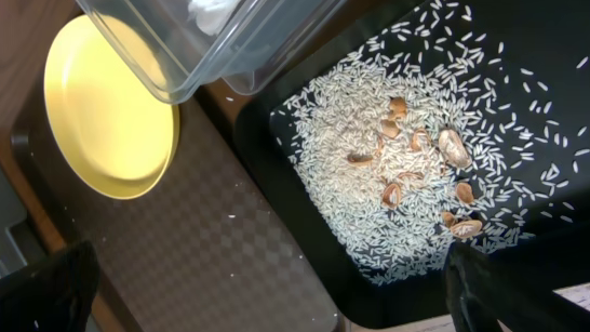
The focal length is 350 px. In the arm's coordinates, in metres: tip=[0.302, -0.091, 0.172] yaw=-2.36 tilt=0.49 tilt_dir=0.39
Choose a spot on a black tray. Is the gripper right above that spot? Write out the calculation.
Black tray: at (553, 25)
Where the gripper would land: (377, 136)
Offset right in the picture: about 0.090 m
Offset up in the picture: about 0.074 m
Picture right, in the arm's axes = (cos(yaw), sin(yaw)) = (cos(-2.36), sin(-2.36)) = (-0.710, -0.704)
Picture up, in the arm's axes = (-sin(yaw), cos(yaw)) = (0.704, -0.710)
Move = offset right * picture right + offset up * picture up = 0.090 * (-0.710, -0.704) + 0.074 * (0.704, -0.710) = (-0.012, -0.116) m
Goal = tip + move = (0.302, -0.091) + (-0.012, -0.116) = (0.290, -0.207) m
Length of the move = sqrt((-0.012)^2 + (-0.116)^2) = 0.117 m
Lined up (within 0.02 m)? 0.117 >= 0.02, so no
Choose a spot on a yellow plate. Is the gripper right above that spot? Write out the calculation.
Yellow plate: at (114, 127)
Where the gripper would land: (377, 136)
Offset right in the picture: about -0.271 m
Offset up in the picture: about -0.019 m (measured in the arm's xy plane; from this camera angle, the point appears above the landing spot)
Picture right, in the arm's axes = (cos(yaw), sin(yaw)) = (cos(-2.36), sin(-2.36)) = (-0.710, -0.704)
Picture up, in the arm's axes = (-sin(yaw), cos(yaw)) = (0.704, -0.710)
Move = offset right * picture right + offset up * picture up = -0.271 * (-0.710, -0.704) + (-0.019) * (0.704, -0.710) = (0.179, 0.204) m
Goal = tip + move = (0.302, -0.091) + (0.179, 0.204) = (0.481, 0.113) m
Length of the move = sqrt(0.179^2 + 0.204^2) = 0.271 m
Lined up (within 0.02 m)? 0.271 >= 0.02, so no
